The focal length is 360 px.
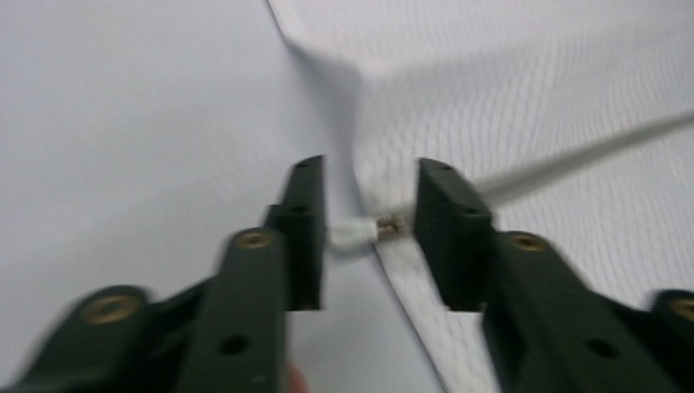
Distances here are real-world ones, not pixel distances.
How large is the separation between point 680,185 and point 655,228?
0.168 ft

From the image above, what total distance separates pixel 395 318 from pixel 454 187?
0.069m

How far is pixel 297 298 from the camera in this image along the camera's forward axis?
8.3 cm

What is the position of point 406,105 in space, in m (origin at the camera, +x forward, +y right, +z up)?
(0.184, 0.031, 0.047)

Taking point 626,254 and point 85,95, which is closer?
point 85,95

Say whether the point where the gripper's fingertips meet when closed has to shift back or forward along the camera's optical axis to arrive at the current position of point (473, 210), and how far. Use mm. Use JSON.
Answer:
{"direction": "back", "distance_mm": 33}

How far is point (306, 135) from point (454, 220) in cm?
9.5

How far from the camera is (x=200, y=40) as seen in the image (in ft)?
0.536

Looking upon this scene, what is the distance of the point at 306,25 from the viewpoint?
0.189m

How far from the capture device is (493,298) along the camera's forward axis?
2.85 inches

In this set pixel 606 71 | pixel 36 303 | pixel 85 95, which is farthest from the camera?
pixel 606 71

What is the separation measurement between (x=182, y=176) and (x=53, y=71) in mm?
65

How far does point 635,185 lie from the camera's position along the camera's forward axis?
0.212 m

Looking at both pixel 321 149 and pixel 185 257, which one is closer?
pixel 185 257

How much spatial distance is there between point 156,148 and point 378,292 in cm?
10.2

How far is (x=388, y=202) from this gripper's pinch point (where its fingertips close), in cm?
4.4

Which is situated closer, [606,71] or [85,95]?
[85,95]

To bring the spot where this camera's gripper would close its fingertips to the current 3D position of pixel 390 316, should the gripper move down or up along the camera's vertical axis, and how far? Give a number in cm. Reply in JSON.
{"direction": "down", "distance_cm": 4.4}

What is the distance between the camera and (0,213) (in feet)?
0.365

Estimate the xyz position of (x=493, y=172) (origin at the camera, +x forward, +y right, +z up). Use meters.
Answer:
(0.182, 0.075, 0.012)

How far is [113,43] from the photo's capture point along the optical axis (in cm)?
14.9

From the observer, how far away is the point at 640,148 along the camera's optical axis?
0.758 feet

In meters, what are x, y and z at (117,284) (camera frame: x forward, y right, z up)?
(0.112, -0.073, -0.028)

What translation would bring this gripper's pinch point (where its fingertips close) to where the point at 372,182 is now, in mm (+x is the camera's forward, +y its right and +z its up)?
(45, 1, 8)

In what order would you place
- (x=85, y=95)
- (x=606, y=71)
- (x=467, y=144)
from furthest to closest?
(x=606, y=71)
(x=467, y=144)
(x=85, y=95)

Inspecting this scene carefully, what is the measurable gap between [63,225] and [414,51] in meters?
0.186

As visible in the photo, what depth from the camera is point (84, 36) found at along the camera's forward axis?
146 mm
